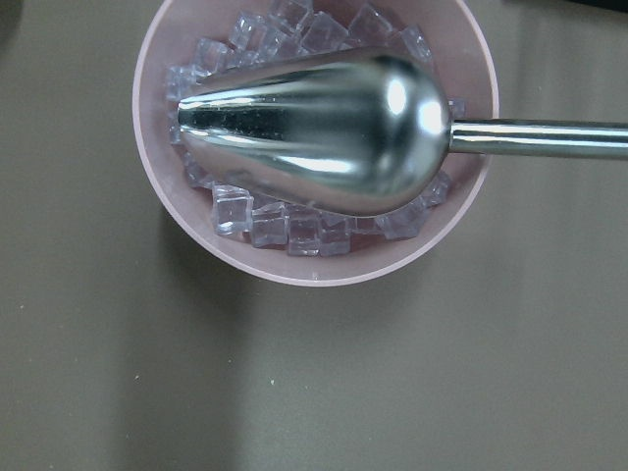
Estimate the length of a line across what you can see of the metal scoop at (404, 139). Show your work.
True size ≈ 7.8 cm
Edges: (390, 51), (414, 197)
Size in pixels = sqrt((414 - 390)^2 + (197 - 51)^2) = 148 px
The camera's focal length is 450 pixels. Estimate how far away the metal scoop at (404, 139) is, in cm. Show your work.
Distance from the camera = focal length * true size / size in pixels = 450 * 7.8 / 148 = 23.7 cm
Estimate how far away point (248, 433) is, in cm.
33.6
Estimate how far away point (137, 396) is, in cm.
33.3
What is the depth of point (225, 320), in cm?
33.8
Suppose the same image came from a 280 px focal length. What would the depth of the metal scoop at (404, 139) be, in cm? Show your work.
Distance from the camera = focal length * true size / size in pixels = 280 * 7.8 / 148 = 14.8 cm
